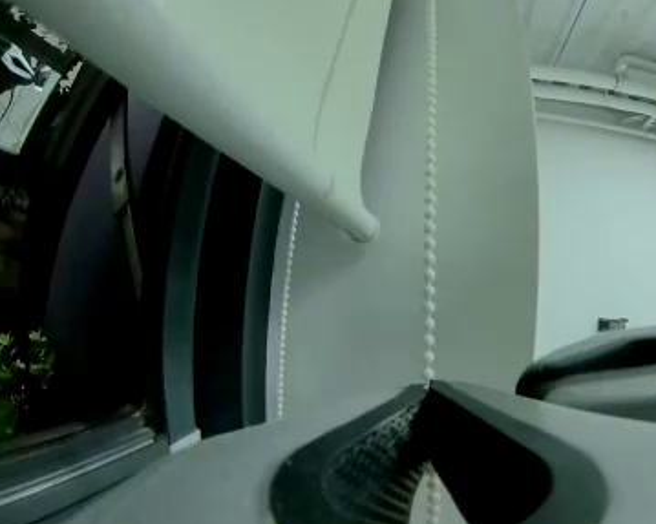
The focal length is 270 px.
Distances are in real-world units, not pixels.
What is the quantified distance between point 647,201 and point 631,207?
0.536 ft

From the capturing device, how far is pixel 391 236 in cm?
21.9

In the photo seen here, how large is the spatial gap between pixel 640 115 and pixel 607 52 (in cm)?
49.3

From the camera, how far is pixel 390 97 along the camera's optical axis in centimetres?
23.2

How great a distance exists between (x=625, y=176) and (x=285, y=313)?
7.249 ft

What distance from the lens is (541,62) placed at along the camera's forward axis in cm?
117.9

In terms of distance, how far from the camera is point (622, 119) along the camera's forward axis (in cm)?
101.7

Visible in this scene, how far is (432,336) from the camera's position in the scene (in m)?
0.199

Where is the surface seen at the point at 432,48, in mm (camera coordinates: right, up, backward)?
(90, 216, -218)

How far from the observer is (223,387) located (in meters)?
0.226

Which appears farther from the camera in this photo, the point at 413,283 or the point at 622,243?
the point at 622,243

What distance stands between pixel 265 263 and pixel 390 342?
12.3cm

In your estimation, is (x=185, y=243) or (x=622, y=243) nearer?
(x=185, y=243)

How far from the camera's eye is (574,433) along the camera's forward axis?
0.045 m

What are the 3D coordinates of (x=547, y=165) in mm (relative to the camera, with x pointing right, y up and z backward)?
(1345, 633, -1306)

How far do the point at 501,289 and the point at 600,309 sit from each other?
1765mm

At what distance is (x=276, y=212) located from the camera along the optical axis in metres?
0.252

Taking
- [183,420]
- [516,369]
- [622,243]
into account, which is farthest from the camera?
[622,243]

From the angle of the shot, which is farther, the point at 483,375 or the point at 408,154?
the point at 408,154

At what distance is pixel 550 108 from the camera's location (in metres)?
1.221

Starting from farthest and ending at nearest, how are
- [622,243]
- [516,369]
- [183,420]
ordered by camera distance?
[622,243] > [183,420] > [516,369]

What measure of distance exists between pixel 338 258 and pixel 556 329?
5.532 ft

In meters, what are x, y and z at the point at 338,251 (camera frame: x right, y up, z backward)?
(0.009, 0.009, -0.235)
